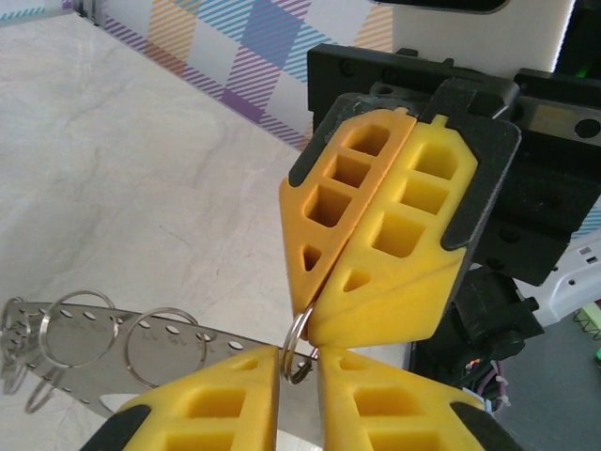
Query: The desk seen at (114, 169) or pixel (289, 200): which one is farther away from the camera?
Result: The desk seen at (114, 169).
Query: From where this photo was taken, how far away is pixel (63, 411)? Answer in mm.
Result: 278 mm.
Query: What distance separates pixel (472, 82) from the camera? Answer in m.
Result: 0.106 m.
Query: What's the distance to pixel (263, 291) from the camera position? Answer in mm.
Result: 426 mm.
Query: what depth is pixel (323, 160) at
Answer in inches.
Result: 4.0 in.
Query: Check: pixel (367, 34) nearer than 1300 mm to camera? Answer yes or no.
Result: Yes.
